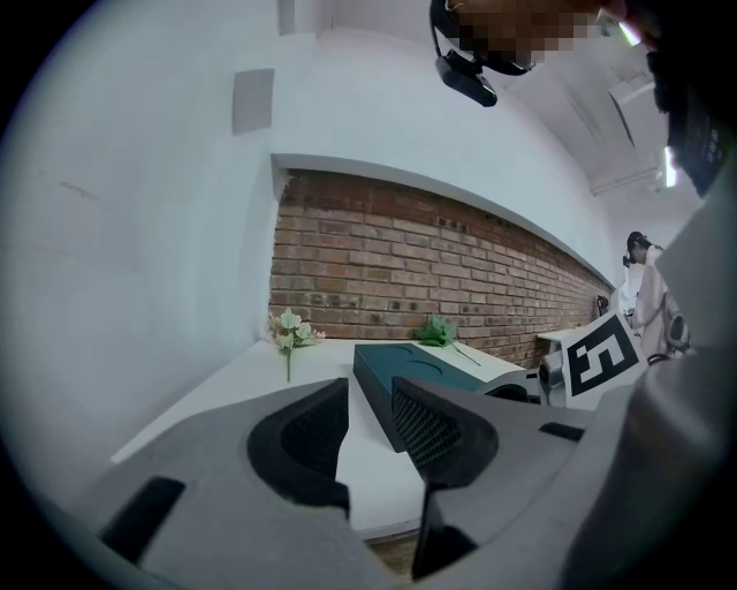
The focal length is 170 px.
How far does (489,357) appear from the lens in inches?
19.94

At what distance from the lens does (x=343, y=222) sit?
669 mm

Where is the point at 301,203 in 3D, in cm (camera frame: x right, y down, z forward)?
(-27.3, -37.1, 63.2)

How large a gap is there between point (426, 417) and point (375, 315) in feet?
2.062

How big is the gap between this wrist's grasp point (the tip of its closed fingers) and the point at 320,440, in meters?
0.055

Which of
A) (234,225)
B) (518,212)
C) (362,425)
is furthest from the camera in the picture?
(518,212)

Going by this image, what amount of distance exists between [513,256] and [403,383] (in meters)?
1.197

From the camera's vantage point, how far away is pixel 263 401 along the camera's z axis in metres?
0.070

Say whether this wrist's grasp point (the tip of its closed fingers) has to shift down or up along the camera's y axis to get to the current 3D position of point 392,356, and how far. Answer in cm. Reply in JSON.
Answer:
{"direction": "down", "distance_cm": 7.1}

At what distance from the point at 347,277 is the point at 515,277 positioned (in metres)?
1.004

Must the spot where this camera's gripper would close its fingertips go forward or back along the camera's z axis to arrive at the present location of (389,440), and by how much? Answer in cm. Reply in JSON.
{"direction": "forward", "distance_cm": 7.4}

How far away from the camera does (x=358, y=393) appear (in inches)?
11.83

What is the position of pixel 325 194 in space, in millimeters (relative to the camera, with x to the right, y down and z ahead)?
(-179, -418, 652)

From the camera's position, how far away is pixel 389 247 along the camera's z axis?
0.709m

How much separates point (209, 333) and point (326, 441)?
41.4 centimetres

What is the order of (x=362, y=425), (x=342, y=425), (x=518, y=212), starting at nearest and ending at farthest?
(x=342, y=425) → (x=362, y=425) → (x=518, y=212)

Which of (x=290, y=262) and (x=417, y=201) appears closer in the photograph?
(x=290, y=262)

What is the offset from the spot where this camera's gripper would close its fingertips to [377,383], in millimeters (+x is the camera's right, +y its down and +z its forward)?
(5, 78, 130)

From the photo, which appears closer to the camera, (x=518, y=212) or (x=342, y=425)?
(x=342, y=425)

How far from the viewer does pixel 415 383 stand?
9.6 cm

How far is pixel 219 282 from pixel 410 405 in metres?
0.476

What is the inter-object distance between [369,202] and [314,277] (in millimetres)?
391

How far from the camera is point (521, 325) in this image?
0.890 metres

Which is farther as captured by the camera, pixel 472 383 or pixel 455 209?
pixel 455 209

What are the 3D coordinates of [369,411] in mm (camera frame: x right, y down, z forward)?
(1, 189, 248)

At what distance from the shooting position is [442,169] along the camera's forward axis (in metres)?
0.596

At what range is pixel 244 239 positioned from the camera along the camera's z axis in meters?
0.428
